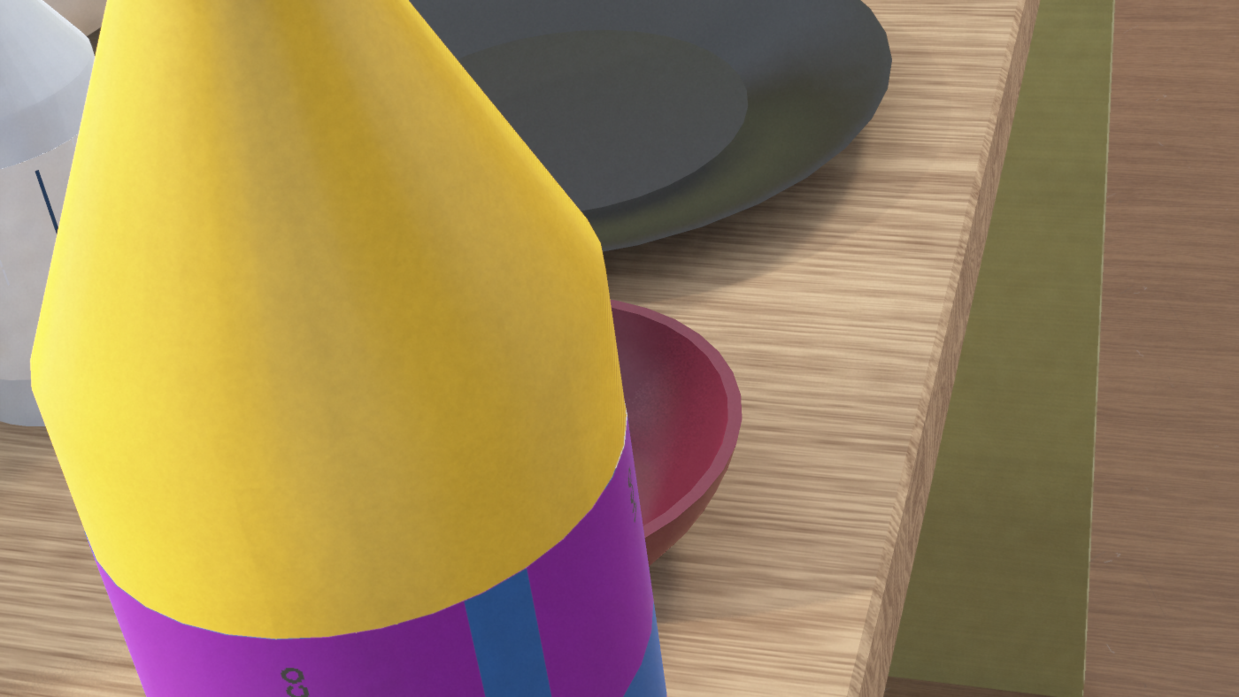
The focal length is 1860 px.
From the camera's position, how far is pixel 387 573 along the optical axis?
0.672 feet

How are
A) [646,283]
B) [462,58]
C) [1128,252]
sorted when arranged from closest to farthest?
1. [646,283]
2. [462,58]
3. [1128,252]

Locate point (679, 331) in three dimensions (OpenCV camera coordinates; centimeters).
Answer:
(1.4, -0.4, 42.7)

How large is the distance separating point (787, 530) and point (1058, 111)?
26.95 inches

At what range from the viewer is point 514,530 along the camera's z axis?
211 mm

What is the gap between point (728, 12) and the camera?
60.5 centimetres

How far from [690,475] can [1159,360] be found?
4.190 ft

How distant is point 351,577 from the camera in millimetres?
204

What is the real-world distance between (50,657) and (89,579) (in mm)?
25

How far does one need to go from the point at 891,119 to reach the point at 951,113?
0.018 m

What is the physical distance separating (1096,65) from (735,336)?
0.610 m

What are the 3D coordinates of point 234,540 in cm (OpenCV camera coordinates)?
(-4.2, 2.1, 20.1)

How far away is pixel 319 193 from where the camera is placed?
19.2cm

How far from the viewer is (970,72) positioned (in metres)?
0.574

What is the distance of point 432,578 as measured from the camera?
0.207m

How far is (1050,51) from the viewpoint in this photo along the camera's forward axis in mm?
1022

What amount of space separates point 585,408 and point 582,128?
0.358 meters

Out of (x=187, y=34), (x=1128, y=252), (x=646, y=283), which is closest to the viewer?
(x=187, y=34)

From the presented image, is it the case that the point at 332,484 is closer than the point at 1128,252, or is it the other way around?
the point at 332,484

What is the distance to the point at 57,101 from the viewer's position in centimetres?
43.8

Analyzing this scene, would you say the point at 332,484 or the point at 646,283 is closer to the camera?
the point at 332,484

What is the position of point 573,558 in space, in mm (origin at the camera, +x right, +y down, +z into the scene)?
(-5, 25, 221)
